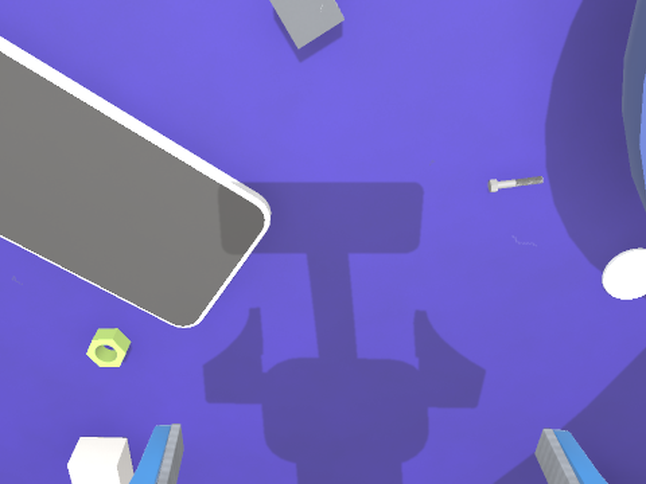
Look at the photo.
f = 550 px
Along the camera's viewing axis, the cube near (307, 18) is 17.5 cm out.
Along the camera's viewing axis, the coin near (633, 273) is 24.1 cm out.
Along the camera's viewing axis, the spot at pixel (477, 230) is 23.2 cm out.
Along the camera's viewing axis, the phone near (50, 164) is 20.6 cm out.
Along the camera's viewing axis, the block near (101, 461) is 27.2 cm out.
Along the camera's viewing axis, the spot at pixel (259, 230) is 22.1 cm out.
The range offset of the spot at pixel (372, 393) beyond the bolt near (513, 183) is 5.6 cm.
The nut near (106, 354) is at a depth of 25.6 cm.
